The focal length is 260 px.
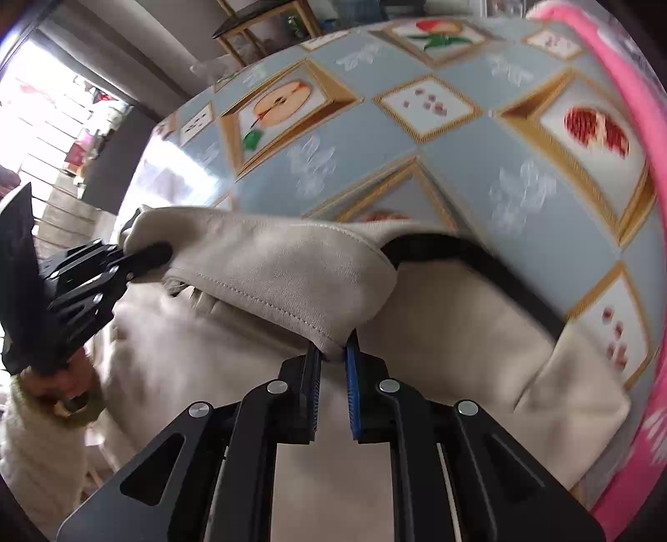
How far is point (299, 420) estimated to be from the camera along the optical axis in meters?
0.068

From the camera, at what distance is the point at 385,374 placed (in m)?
0.086

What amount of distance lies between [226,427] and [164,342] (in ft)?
0.490

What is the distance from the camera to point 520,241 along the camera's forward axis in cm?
11.7

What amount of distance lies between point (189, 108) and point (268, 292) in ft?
1.250

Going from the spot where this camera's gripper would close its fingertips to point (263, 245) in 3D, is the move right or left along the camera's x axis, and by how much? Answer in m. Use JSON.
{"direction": "left", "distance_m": 0.038}

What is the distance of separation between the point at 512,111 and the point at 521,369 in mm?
185

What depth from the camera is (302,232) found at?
0.130 metres

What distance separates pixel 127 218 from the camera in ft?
0.944

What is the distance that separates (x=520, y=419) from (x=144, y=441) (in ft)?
0.988

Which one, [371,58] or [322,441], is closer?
[322,441]

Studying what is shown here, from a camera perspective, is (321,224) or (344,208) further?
(344,208)

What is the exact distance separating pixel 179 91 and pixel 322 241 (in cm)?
177.0

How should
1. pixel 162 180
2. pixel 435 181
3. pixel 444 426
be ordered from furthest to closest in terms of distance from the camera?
pixel 162 180 → pixel 435 181 → pixel 444 426

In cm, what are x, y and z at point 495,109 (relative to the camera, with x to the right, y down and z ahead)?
(13.0, -13.0, 13.8)

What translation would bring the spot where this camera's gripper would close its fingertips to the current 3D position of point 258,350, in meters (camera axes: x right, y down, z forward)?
(-0.043, 0.007, 0.012)

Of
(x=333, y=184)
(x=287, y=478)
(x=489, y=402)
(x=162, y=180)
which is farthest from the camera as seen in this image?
(x=162, y=180)

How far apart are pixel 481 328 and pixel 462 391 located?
33 millimetres

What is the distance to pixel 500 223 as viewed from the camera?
12.5 centimetres

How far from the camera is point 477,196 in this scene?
13.4 cm

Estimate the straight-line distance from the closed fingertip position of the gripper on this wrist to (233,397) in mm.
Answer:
75

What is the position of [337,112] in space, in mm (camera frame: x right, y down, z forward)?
(6, -139, 188)

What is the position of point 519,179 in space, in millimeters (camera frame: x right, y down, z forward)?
(122, -62, 123)

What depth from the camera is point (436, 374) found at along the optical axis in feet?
0.373

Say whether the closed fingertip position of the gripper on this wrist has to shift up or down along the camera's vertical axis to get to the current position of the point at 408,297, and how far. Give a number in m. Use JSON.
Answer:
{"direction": "up", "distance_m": 0.026}

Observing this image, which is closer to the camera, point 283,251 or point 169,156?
point 283,251

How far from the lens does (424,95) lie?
0.163 m
